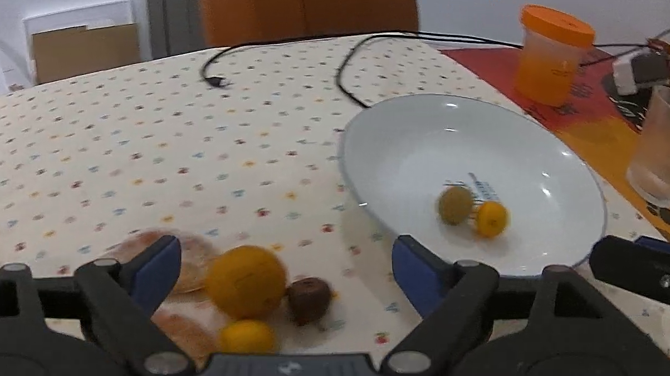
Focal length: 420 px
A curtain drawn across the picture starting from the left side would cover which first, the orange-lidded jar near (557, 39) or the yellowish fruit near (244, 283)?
the yellowish fruit
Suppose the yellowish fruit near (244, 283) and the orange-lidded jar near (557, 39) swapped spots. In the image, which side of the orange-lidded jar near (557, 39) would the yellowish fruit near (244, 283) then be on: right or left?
right
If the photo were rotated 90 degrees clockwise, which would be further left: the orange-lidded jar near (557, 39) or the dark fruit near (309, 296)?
the dark fruit
